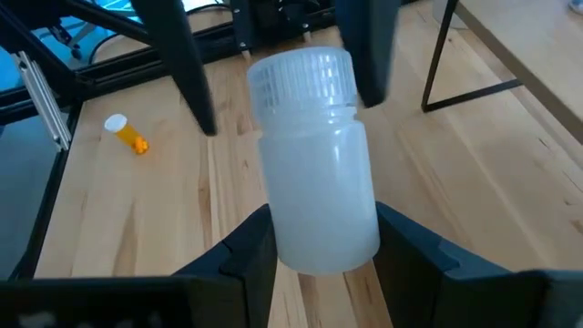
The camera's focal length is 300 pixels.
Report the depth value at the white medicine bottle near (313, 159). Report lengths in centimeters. 8.3 centimetres.
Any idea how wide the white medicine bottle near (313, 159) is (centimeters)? 3.3 centimetres.
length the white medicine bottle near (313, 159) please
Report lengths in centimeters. 6.5 centimetres.
